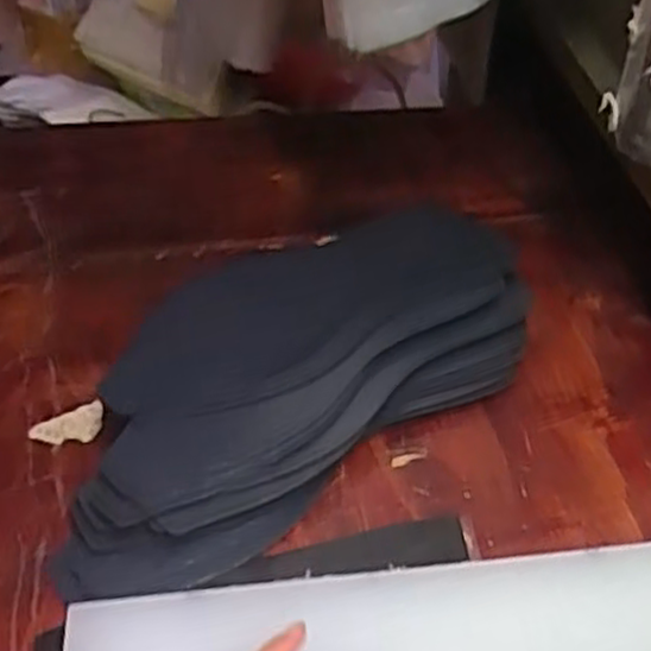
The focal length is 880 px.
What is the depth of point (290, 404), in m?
0.568
